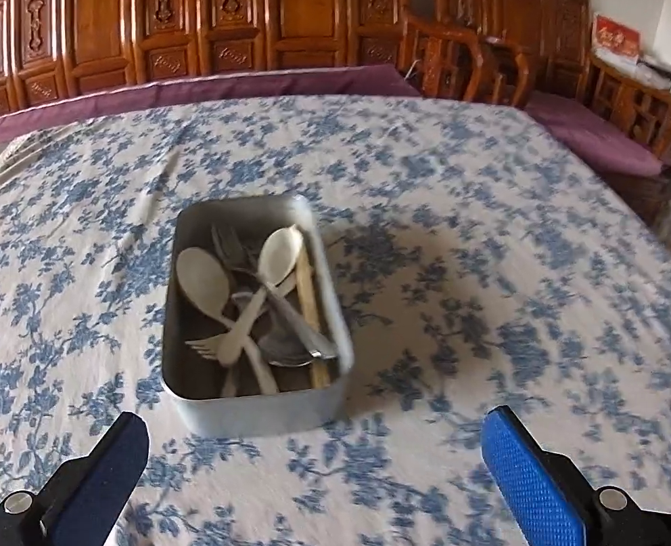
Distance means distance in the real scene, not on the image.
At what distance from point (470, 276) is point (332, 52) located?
1.15 m

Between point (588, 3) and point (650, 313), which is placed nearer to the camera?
point (650, 313)

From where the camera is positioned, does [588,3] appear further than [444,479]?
Yes

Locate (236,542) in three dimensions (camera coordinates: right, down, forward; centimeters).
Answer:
(-5.9, 16.4, 21.0)

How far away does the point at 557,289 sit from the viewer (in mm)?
399

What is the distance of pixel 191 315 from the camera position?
321 millimetres

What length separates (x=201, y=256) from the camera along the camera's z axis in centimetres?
35.3

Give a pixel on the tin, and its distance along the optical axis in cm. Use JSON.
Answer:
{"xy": [248, 412], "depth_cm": 24.1}

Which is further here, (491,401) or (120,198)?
(120,198)

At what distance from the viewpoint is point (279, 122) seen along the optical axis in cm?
64.4

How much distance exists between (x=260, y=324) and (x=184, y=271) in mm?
78

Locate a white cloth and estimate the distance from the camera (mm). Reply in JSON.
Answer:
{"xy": [384, 513], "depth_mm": 232}

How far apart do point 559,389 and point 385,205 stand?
0.28m

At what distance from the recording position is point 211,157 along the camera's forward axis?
54.9 centimetres

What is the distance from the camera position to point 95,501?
7.3cm

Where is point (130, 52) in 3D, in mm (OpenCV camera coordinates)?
(-667, -747, 1126)

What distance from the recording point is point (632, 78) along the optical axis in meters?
1.12

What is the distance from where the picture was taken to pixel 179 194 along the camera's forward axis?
0.48 metres

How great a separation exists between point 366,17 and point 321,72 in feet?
0.89
